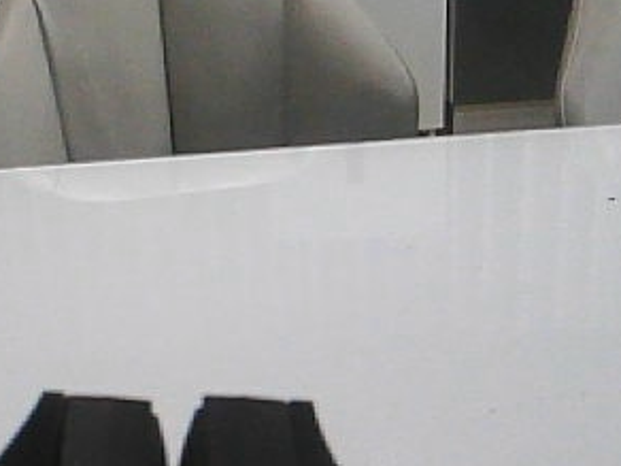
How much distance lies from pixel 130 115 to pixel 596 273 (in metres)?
0.654

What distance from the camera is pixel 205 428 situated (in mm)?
109

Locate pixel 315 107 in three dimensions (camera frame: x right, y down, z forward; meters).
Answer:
(0.005, -0.136, 1.137)

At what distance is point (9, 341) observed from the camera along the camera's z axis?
583mm

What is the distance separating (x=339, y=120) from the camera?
1.125 meters

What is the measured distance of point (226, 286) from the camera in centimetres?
64.6

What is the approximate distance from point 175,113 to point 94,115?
3.79 inches

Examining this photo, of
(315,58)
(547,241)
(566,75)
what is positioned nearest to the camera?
(547,241)

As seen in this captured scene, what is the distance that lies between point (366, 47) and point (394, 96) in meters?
0.063

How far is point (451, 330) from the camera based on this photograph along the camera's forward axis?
0.578 metres

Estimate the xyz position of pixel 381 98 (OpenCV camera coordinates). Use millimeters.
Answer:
(73, -139, 1101)

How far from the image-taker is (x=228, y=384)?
0.529 metres

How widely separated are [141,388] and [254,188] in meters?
0.316

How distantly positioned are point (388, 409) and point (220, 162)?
422 mm

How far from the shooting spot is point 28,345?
57.6cm

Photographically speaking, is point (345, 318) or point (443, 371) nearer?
point (443, 371)

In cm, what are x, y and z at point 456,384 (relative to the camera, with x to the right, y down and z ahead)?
(7.0, 7.4, 52.5)

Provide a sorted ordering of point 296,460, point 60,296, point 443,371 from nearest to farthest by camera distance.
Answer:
point 296,460
point 443,371
point 60,296

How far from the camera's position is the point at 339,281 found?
643 mm

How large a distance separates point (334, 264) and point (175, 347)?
14.3cm

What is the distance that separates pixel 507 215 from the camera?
0.740 metres

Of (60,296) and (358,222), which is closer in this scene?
(60,296)
